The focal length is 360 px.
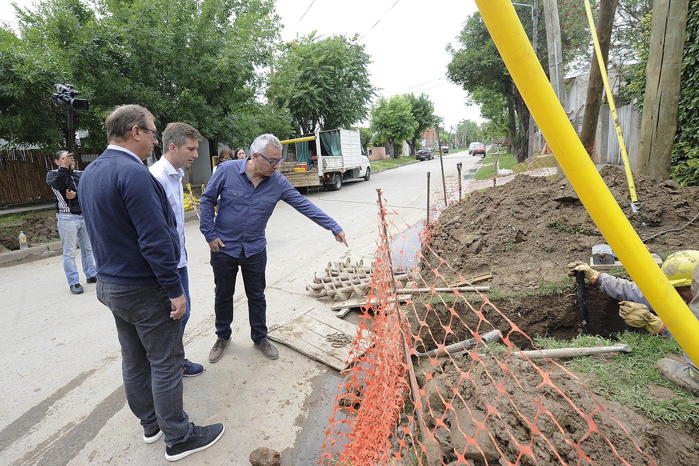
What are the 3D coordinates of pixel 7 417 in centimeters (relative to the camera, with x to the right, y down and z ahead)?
(-261, 141, 277)

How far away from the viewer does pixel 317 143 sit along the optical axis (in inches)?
577

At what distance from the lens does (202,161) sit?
60.2 ft

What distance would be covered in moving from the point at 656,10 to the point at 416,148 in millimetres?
56116

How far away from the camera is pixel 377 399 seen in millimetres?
2461

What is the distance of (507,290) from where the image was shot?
3.85m

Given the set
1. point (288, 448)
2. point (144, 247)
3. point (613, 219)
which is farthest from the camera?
point (288, 448)

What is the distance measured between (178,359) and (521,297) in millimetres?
3185

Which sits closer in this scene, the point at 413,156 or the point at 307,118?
the point at 307,118

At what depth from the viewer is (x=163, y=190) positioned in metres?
2.19

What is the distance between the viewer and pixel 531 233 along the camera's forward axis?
5.03 metres

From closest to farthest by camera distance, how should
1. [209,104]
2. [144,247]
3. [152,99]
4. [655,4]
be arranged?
[144,247] → [655,4] → [152,99] → [209,104]

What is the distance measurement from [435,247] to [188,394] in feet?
13.2

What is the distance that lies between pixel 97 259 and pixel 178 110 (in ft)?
31.3

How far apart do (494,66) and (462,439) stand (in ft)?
61.7

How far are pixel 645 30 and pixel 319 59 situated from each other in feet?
48.6

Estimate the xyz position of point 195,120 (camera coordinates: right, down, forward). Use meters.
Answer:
(-4.59, -3.36, 10.84)

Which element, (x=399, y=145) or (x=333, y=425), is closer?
(x=333, y=425)

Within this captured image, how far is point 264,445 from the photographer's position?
2.46m

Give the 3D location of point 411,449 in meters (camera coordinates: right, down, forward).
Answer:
(0.40, 1.39, 2.33)

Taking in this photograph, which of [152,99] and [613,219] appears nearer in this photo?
[613,219]

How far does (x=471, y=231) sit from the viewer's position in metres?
5.57

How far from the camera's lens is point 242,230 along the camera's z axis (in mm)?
3197
